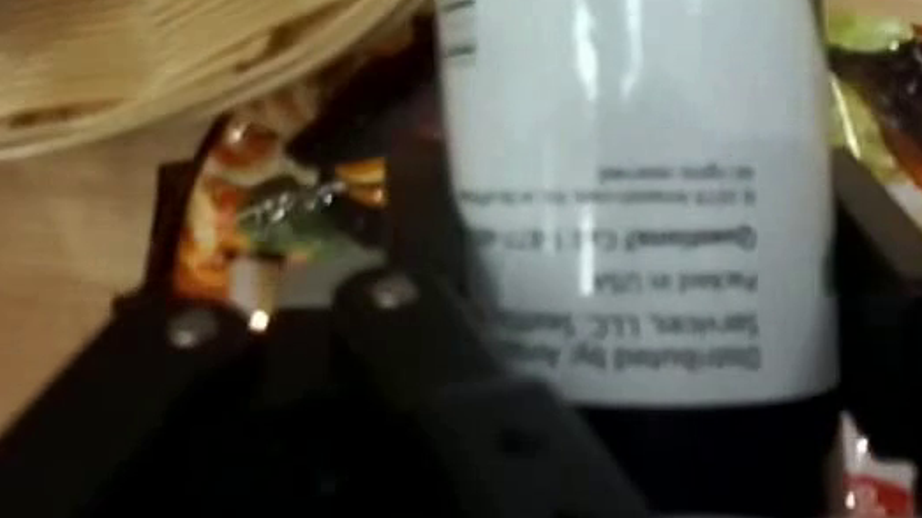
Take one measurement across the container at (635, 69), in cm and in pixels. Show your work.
True size ≈ 4.1 cm
Edges: (442, 72), (826, 68)
Size in the image = √((826 - 442)² + (72 - 68)²) = 384 px
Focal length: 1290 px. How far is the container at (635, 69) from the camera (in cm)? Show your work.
Depth = focal length × true size / size in the image = 1290 × 4.1 / 384 = 13.8 cm
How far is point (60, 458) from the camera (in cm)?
9.8
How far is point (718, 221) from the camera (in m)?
0.129
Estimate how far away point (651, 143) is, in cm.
12.9
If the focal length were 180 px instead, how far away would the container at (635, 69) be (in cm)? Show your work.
Depth = focal length × true size / size in the image = 180 × 4.1 / 384 = 1.9 cm
